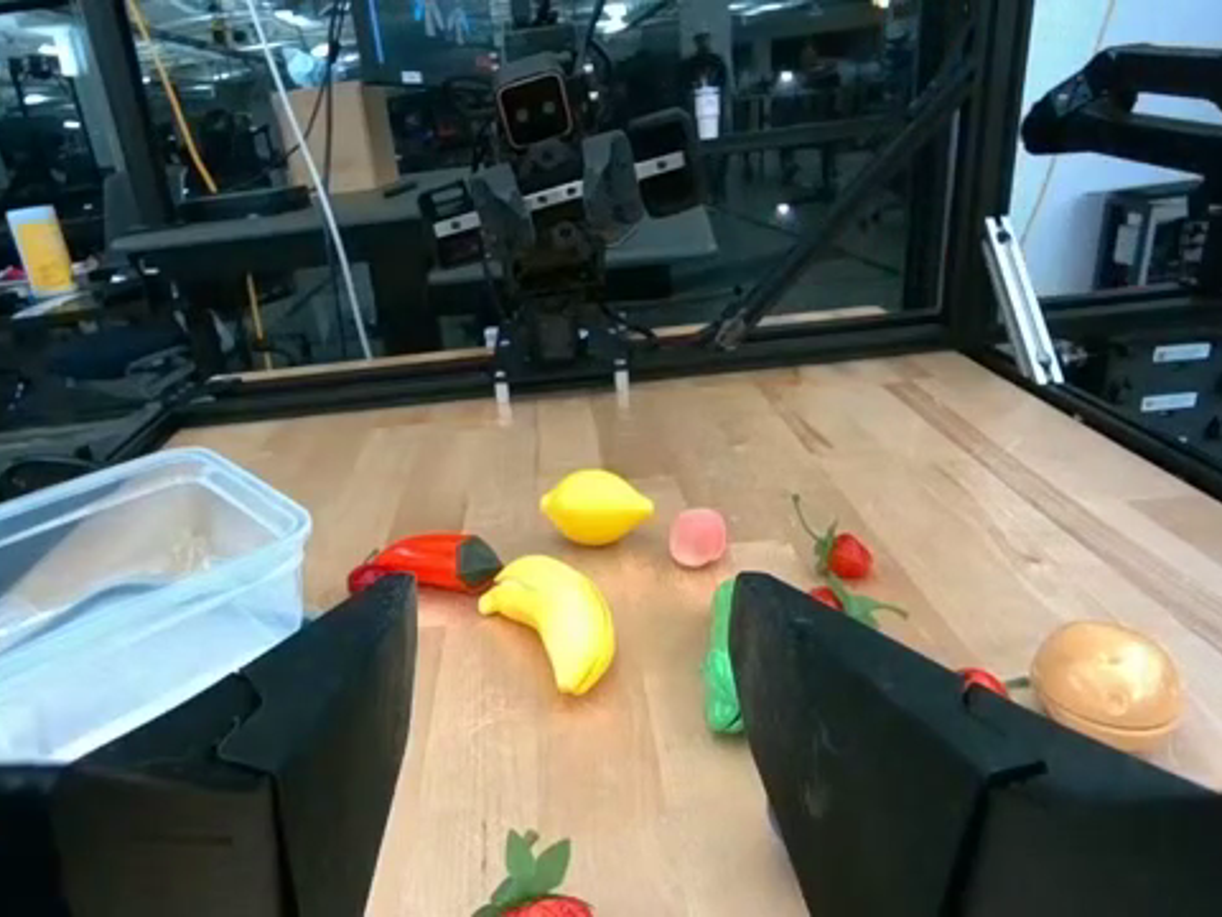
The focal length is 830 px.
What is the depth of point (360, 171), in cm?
122.6
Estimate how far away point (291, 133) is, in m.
1.116
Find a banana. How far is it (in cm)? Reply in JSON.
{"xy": [543, 597], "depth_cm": 38.7}
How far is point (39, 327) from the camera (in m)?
1.879
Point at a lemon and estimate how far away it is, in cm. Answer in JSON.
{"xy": [594, 508], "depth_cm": 46.2}
